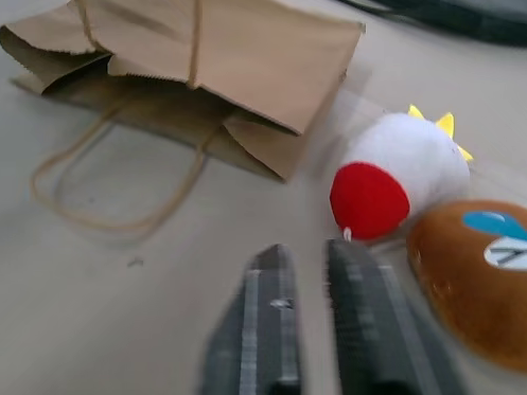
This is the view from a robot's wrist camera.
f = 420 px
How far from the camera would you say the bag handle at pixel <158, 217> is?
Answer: Around 24.3 cm.
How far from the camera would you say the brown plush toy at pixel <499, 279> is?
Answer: Around 19.4 cm.
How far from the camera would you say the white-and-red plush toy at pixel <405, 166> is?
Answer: Around 23.3 cm.
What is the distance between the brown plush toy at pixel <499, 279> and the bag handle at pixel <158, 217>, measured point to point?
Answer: It's about 18.1 cm.
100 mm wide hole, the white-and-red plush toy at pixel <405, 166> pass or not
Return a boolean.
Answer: True
